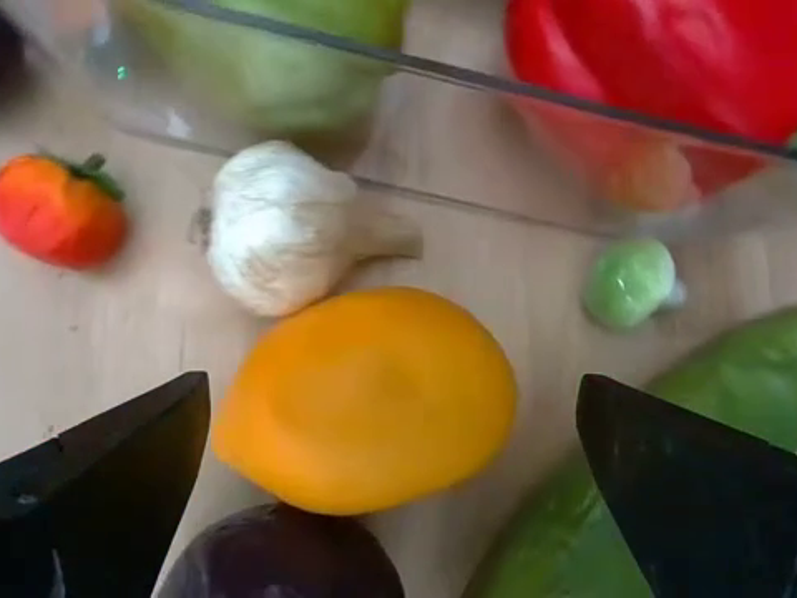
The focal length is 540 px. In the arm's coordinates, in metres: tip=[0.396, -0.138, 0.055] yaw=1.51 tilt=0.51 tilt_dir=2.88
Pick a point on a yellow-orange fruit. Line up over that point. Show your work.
Yellow-orange fruit: pixel (369, 399)
Going straight down, the gripper lands at: (390, 397)
Error right in the picture ~ -0.004 m
Error up in the picture ~ 0.000 m
Picture right, in the arm's axes = (cos(yaw), sin(yaw)) = (cos(1.51), sin(1.51)) = (0.061, 0.998)
Picture up, in the arm's axes = (-sin(yaw), cos(yaw)) = (-0.998, 0.061)
Move = error right * picture right + error up * picture up = -0.004 * (0.061, 0.998) + 0.000 * (-0.998, 0.061) = (0.000, -0.004) m
New position = tip + move = (0.396, -0.138) + (0.000, -0.004) = (0.396, -0.142) m
Distance to move = sqrt(0.000**2 + (-0.004)**2) = 0.004 m
Lined up before moving (within 0.02 m)? 0.004 < 0.02, so yes
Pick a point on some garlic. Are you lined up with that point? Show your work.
Garlic: pixel (286, 225)
Going straight down, the gripper lands at: (390, 397)
Error right in the picture ~ -0.024 m
Error up in the picture ~ 0.041 m
Picture right, in the arm's axes = (cos(yaw), sin(yaw)) = (cos(1.51), sin(1.51)) = (0.061, 0.998)
Picture up, in the arm's axes = (-sin(yaw), cos(yaw)) = (-0.998, 0.061)
Move = error right * picture right + error up * picture up = -0.024 * (0.061, 0.998) + 0.041 * (-0.998, 0.061) = (-0.042, -0.021) m
New position = tip + move = (0.396, -0.138) + (-0.042, -0.021) = (0.354, -0.159) m
Distance to move = sqrt((-0.042)**2 + (-0.021)**2) = 0.047 m
Lined up (within 0.02 m)? 0.047 >= 0.02, so no
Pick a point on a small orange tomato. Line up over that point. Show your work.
Small orange tomato: pixel (58, 206)
Going straight down, the gripper lands at: (390, 397)
Error right in the picture ~ -0.082 m
Error up in the picture ~ 0.049 m
Picture right, in the arm's axes = (cos(yaw), sin(yaw)) = (cos(1.51), sin(1.51)) = (0.061, 0.998)
Picture up, in the arm's axes = (-sin(yaw), cos(yaw)) = (-0.998, 0.061)
Move = error right * picture right + error up * picture up = -0.082 * (0.061, 0.998) + 0.049 * (-0.998, 0.061) = (-0.054, -0.079) m
New position = tip + move = (0.396, -0.138) + (-0.054, -0.079) = (0.342, -0.217) m
Distance to move = sqrt((-0.054)**2 + (-0.079)**2) = 0.096 m
Lined up before moving (within 0.02 m)? 0.096 >= 0.02, so no
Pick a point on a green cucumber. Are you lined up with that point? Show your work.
Green cucumber: pixel (766, 379)
Going straight down, the gripper lands at: (390, 397)
Error right in the picture ~ 0.107 m
Error up in the picture ~ 0.004 m
Picture right, in the arm's axes = (cos(yaw), sin(yaw)) = (cos(1.51), sin(1.51)) = (0.061, 0.998)
Picture up, in the arm's axes = (-sin(yaw), cos(yaw)) = (-0.998, 0.061)
Move = error right * picture right + error up * picture up = 0.107 * (0.061, 0.998) + 0.004 * (-0.998, 0.061) = (0.003, 0.107) m
New position = tip + move = (0.396, -0.138) + (0.003, 0.107) = (0.399, -0.031) m
Distance to move = sqrt(0.003**2 + 0.107**2) = 0.107 m
Lined up (within 0.02 m)? 0.107 >= 0.02, so no
